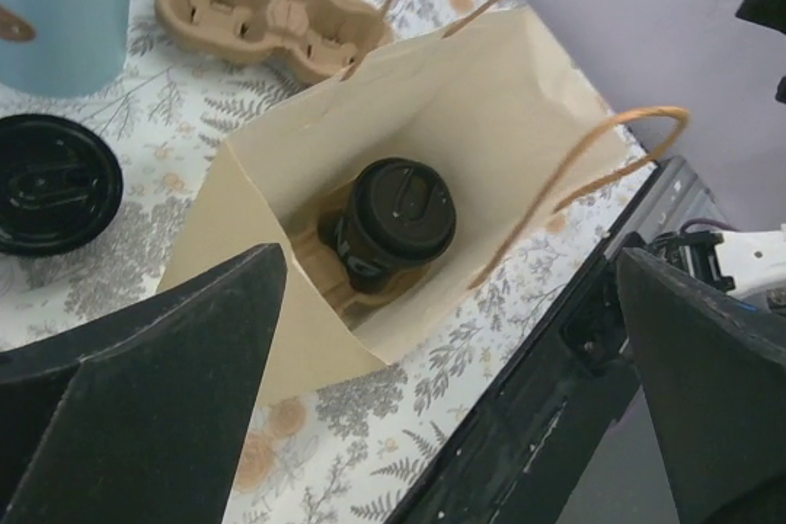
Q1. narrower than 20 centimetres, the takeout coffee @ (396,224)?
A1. yes

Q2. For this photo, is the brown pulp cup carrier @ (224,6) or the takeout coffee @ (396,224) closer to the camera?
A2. the takeout coffee

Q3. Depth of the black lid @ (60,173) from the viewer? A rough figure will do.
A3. 37 centimetres

